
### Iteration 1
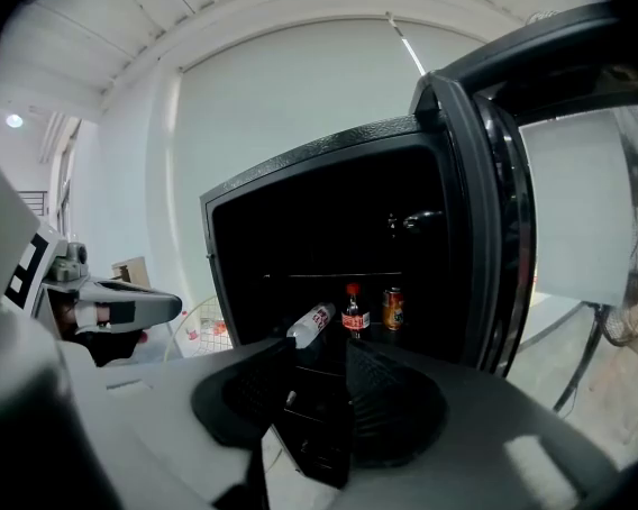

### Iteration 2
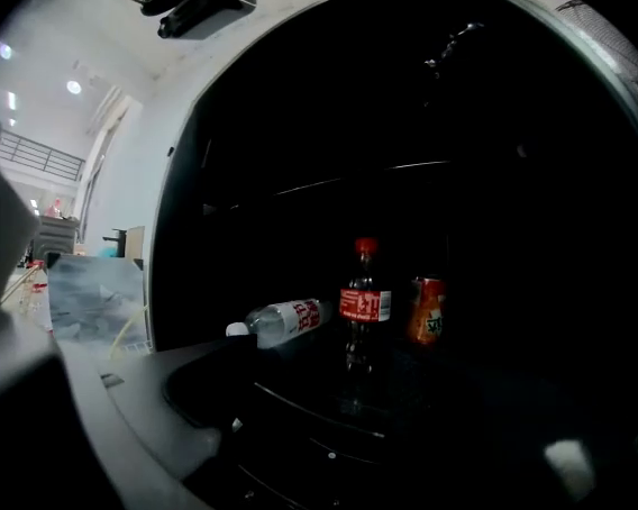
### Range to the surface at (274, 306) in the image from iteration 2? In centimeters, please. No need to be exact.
Approximately 25 centimetres.


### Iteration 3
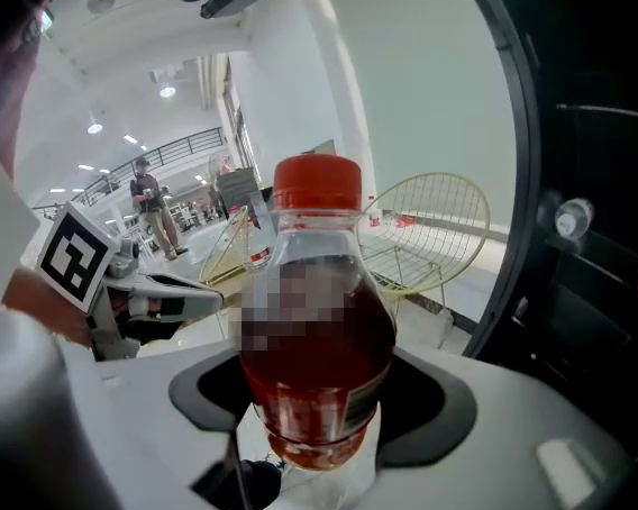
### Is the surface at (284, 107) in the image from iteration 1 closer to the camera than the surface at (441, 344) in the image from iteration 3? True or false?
False.

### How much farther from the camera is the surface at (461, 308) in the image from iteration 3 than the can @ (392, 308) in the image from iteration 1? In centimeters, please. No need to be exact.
26 centimetres.

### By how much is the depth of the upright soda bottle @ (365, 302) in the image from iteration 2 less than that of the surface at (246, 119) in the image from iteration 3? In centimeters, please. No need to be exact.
210 centimetres.

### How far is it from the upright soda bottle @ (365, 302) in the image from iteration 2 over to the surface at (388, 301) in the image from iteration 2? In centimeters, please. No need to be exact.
Approximately 3 centimetres.

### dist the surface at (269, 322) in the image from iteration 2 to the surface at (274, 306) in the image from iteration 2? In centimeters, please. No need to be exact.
Approximately 3 centimetres.

